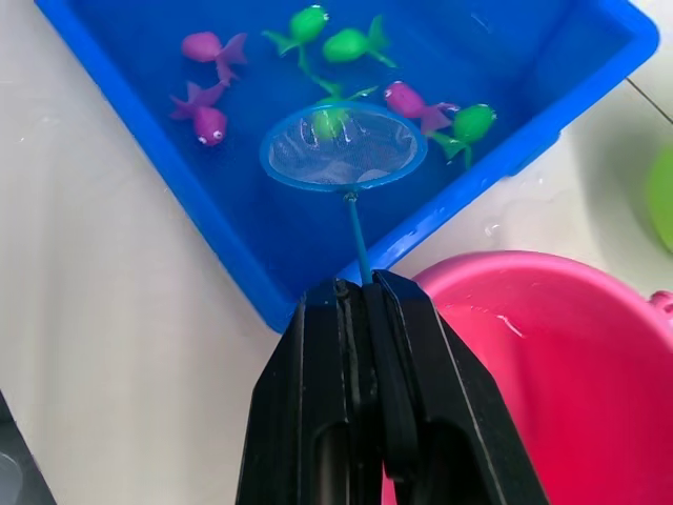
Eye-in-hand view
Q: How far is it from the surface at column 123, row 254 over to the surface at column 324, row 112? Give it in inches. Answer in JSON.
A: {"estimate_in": 5.6}
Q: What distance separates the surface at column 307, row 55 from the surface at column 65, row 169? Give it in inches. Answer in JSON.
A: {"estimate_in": 6.5}
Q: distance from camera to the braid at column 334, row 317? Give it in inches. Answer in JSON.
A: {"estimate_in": null}
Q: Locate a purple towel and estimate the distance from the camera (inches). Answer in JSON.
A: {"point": null, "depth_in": null}
